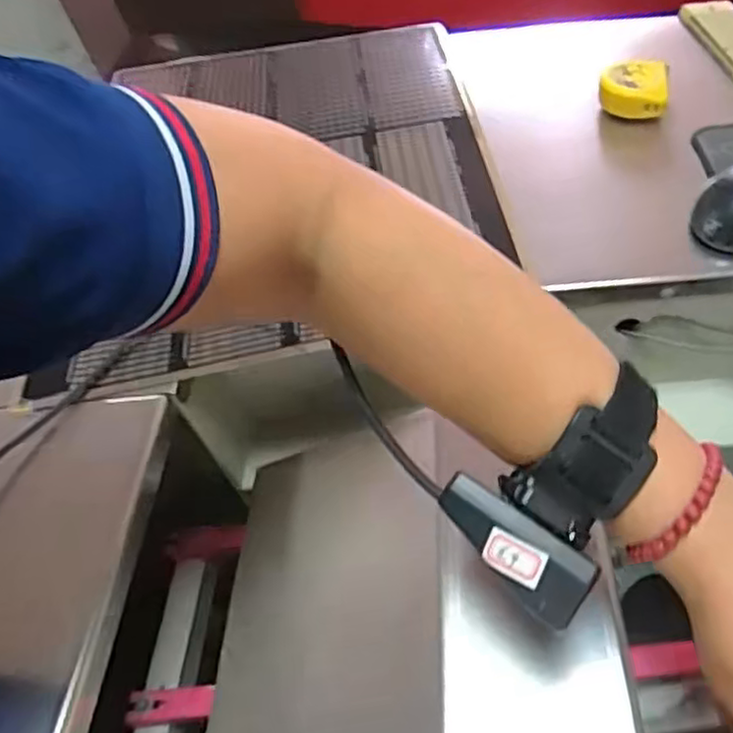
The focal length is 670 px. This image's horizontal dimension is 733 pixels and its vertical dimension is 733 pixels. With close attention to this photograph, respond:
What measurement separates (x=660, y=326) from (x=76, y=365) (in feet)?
1.315

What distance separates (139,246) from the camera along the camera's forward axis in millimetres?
214

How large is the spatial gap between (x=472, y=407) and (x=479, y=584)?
13.2 cm

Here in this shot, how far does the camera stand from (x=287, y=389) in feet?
1.770

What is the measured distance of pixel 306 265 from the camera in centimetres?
25.3

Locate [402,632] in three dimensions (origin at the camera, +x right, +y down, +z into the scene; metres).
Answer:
(0.023, 0.133, 0.363)

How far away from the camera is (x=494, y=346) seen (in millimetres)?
251

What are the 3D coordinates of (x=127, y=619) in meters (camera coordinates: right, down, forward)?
(-0.143, 0.155, 0.485)

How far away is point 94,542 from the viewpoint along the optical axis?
0.479 metres

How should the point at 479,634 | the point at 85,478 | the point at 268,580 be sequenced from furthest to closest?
the point at 85,478 → the point at 268,580 → the point at 479,634

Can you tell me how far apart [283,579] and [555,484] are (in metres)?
0.215

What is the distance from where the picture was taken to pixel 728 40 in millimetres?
589

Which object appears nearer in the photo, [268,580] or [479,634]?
[479,634]

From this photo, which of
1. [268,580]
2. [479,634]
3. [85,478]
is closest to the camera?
[479,634]

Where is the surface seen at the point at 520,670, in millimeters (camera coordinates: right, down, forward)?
(81, 151, 350)

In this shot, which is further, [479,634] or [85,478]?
[85,478]

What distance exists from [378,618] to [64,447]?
0.226m

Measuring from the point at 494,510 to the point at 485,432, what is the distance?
0.032 m

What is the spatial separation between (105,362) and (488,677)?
306 mm

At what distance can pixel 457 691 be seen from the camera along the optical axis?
0.353 meters

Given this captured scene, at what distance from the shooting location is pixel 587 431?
24.6 centimetres

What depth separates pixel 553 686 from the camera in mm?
344
